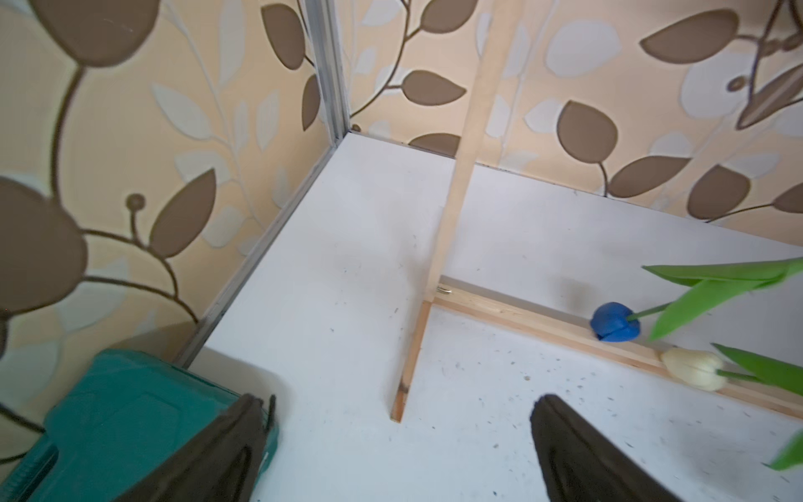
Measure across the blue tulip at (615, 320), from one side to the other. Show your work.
True size ≈ 3.8 cm
Opposite edges: (615, 302), (615, 341)
Apparent size = 341 - 302 = 39 px
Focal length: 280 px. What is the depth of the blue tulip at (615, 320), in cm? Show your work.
Distance from the camera = focal length · true size / apparent size = 280 · 3.8 / 39 = 27.3 cm
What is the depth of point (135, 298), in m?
0.292
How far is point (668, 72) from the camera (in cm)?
35.0
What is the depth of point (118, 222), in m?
0.259
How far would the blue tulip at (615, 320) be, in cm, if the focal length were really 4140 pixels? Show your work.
Distance from the camera = focal length · true size / apparent size = 4140 · 3.8 / 39 = 403.4 cm
